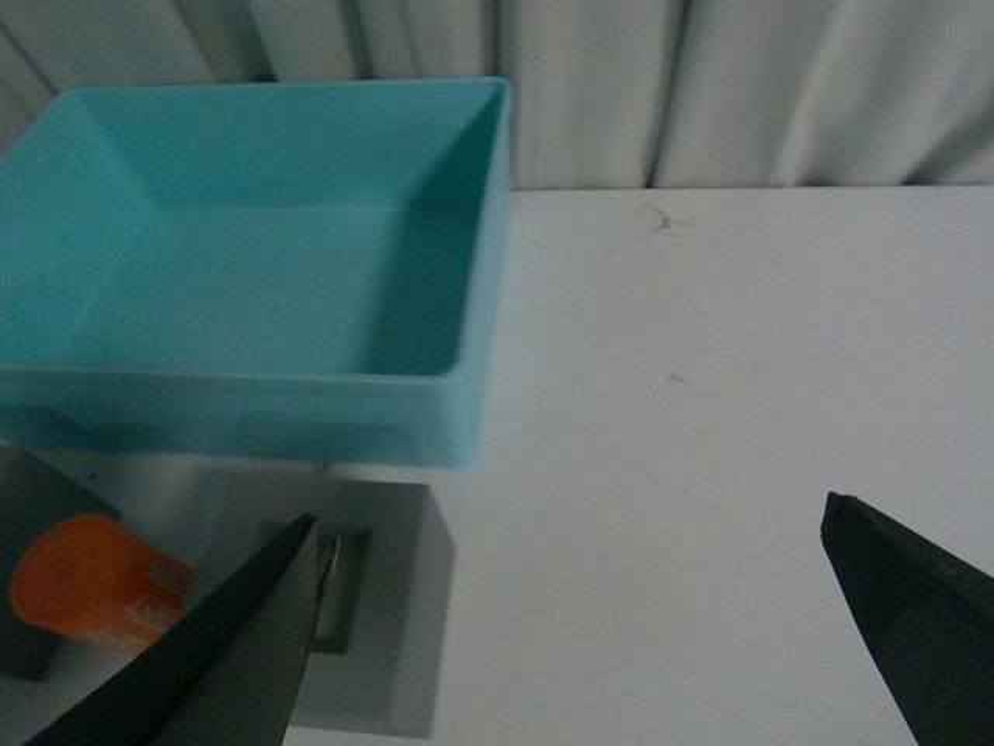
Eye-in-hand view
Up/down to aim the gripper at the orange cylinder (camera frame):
Down.
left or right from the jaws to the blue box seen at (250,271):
Left.
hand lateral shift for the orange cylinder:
Left 17 cm.
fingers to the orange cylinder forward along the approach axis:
10 cm.
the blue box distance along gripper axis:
36 cm.
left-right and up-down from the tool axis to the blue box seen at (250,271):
Left 19 cm, down 9 cm.
